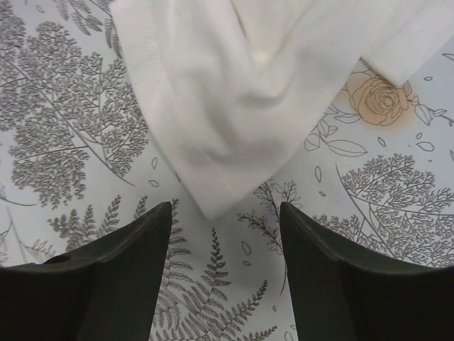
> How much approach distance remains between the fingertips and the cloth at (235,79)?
0.038 metres.
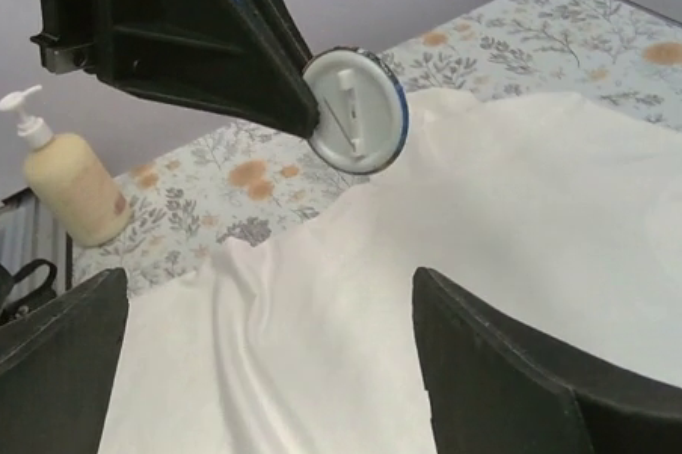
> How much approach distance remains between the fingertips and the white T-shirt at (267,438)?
0.069 metres.
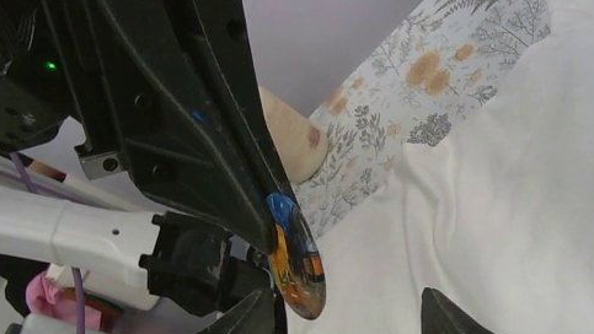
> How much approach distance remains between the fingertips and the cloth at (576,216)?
0.135 metres.
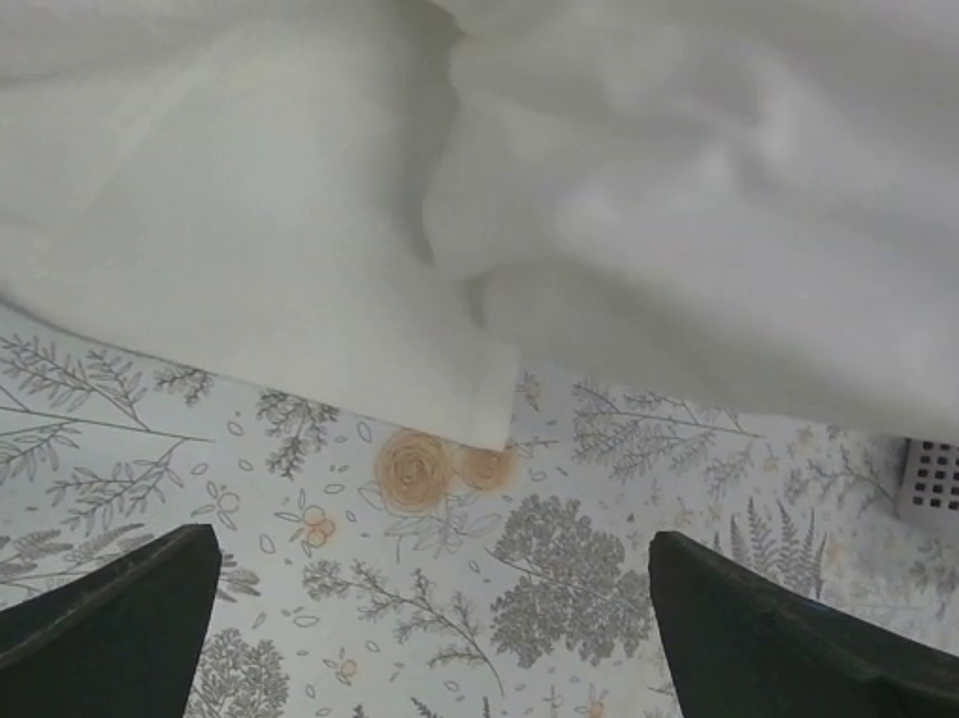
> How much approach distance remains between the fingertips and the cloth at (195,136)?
0.180 metres.
